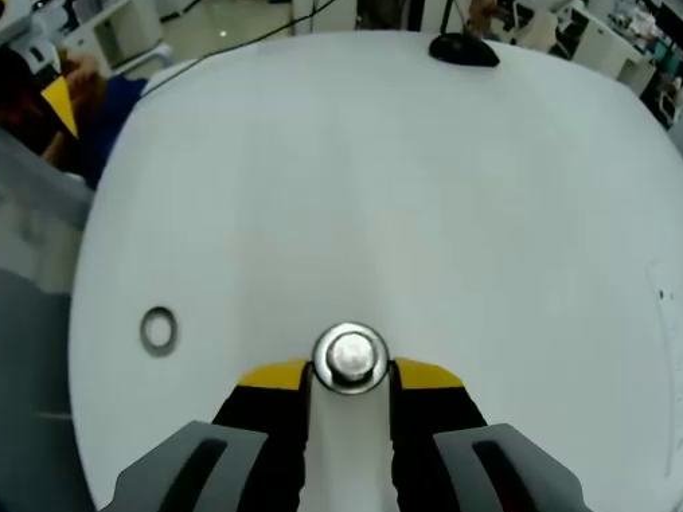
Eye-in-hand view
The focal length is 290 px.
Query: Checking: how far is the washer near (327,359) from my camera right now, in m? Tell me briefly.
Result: The washer near (327,359) sits 0.127 m from the camera.
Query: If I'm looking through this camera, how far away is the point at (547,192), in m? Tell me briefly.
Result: The estimated depth of the point at (547,192) from the camera is 0.207 m.
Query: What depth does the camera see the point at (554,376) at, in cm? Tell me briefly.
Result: The point at (554,376) has a depth from the camera of 14.5 cm.
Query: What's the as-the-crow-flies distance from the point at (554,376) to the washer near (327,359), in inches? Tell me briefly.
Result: Taking depth into account, the point at (554,376) and the washer near (327,359) are 6.3 in apart.
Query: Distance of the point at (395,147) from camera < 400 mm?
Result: Yes.
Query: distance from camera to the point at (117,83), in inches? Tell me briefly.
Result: The range from the camera to the point at (117,83) is 20.1 in.
